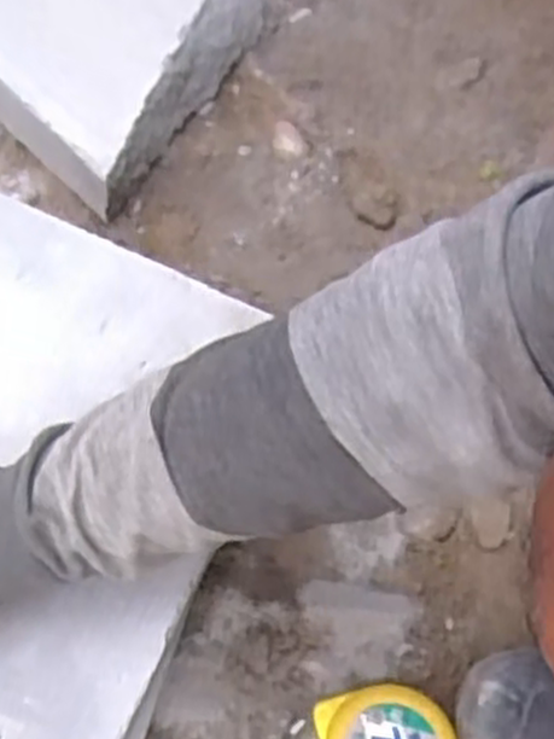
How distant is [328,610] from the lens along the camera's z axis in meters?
0.57

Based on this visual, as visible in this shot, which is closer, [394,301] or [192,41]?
[394,301]

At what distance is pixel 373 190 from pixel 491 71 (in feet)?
0.49

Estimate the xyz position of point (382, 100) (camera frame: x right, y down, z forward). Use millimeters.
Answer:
(81, -211, 752)

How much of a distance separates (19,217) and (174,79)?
0.20 metres

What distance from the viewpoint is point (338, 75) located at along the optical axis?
0.75 meters

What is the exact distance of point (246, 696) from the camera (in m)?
0.55

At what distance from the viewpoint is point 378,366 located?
30.9 cm

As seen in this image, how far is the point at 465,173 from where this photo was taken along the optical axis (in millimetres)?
712

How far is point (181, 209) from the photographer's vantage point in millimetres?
681

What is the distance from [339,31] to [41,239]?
0.38m

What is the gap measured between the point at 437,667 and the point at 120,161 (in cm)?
37.6

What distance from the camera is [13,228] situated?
497 mm

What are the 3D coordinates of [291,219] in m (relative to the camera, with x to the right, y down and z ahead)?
(0.010, -0.109, 0.691)

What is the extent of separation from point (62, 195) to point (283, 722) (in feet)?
1.28

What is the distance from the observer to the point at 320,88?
29.24 inches

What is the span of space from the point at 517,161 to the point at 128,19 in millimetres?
297

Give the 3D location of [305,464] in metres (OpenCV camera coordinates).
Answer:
(0.010, 0.033, 0.328)

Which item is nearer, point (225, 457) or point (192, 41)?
point (225, 457)

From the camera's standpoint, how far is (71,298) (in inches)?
19.25
